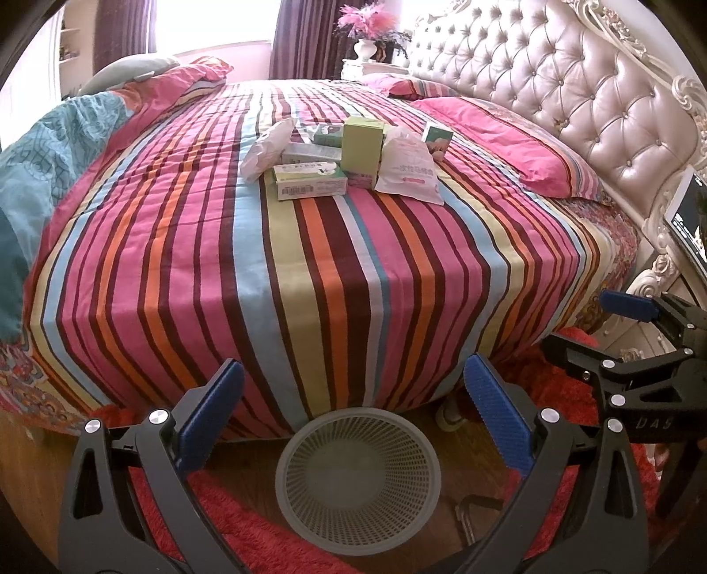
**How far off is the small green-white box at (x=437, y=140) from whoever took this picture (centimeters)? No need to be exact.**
Looks like 42 cm.

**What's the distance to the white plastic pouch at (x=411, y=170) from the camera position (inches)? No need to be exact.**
12 in from the camera.

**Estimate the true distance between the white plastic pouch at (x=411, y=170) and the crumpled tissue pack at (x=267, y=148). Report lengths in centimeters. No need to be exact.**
It comes to 18 cm.

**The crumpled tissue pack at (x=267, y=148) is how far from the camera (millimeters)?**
I'd estimate 298 mm.

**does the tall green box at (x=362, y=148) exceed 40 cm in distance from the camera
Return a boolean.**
false

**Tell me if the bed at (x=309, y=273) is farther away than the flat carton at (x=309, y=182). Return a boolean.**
false

